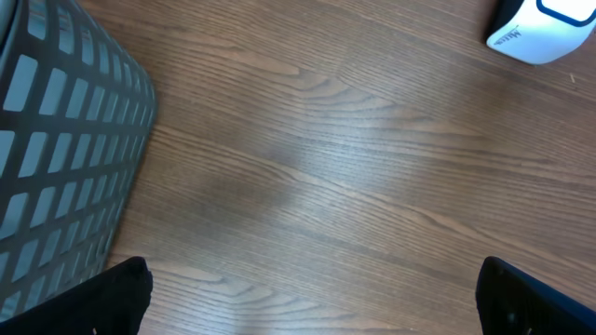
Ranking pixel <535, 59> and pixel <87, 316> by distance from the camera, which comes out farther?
Pixel <535, 59>.

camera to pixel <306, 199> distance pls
39.3cm.

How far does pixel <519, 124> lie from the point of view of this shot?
40.6cm.

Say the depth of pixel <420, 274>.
41.0cm.

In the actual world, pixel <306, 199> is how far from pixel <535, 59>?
34.5cm.

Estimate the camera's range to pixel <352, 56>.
38.6cm.

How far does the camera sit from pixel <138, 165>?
37.4cm.

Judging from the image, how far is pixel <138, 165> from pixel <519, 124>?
50.2cm.

